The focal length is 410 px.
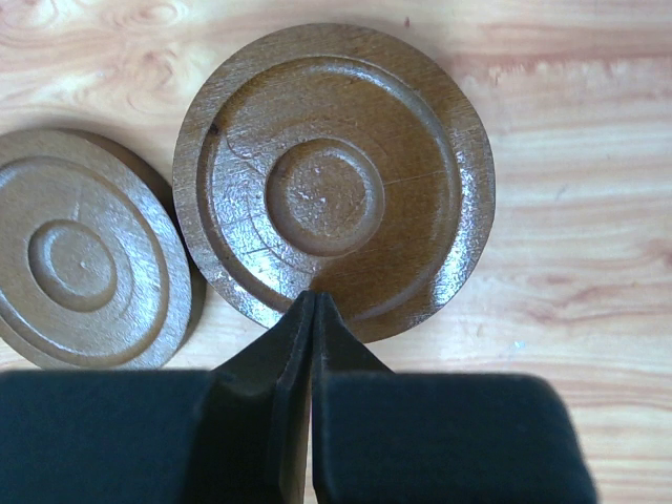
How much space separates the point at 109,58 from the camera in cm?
14.4

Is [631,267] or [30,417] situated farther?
[631,267]

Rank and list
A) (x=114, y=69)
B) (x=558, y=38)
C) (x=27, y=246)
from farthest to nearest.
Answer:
(x=27, y=246)
(x=114, y=69)
(x=558, y=38)

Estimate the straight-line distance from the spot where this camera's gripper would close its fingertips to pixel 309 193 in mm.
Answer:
40

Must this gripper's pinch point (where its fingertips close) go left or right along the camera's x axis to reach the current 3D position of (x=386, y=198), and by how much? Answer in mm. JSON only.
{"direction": "right", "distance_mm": 24}

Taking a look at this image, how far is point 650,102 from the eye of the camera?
0.122 metres

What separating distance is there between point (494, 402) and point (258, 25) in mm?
137

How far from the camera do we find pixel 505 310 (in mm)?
150

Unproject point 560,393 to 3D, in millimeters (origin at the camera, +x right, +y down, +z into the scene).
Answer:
(88, 56, 157)

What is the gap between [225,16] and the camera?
13.4 centimetres

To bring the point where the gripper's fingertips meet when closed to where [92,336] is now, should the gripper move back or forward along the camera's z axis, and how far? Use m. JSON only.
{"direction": "forward", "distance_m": 0.026}

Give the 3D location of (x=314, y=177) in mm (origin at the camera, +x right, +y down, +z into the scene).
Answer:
(-6, -24, 140)

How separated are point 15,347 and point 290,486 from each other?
6.81 inches

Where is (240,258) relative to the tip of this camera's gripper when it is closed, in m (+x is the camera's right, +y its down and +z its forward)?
(-0.027, -0.016, 0.000)

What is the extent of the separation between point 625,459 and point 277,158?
0.587 feet

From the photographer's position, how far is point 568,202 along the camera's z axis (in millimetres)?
134

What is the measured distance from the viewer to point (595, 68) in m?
0.121

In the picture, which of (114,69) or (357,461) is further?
(114,69)

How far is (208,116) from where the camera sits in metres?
0.135

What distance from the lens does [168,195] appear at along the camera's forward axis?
15.4cm

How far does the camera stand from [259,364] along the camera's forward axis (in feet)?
0.271

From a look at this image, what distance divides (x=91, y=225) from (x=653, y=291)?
20.7cm

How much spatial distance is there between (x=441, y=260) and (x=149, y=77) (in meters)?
0.121

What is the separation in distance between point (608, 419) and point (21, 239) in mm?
246

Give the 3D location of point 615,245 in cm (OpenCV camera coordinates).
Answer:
(9.5, -0.1, 13.6)

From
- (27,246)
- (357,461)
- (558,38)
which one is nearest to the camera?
(357,461)

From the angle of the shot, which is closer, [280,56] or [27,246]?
[280,56]
